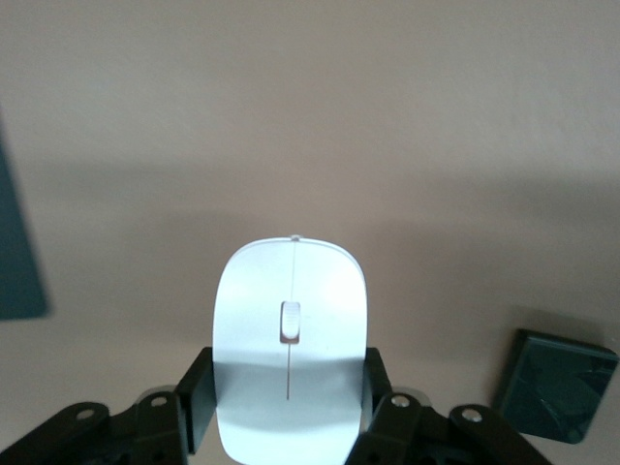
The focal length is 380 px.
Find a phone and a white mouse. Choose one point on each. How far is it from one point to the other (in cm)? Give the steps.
Phone: at (556, 386), depth: about 29.4 cm
White mouse: at (292, 328), depth: about 13.5 cm
Gap across the image: about 21.8 cm
Depth gap = 29.4 - 13.5 = 15.9 cm
Total distance = sqrt(gap across the image^2 + depth gap^2) = sqrt(21.8^2 + 15.9^2) = 27.0 cm
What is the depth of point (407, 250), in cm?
29.0
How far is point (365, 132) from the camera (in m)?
0.27
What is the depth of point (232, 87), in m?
0.27
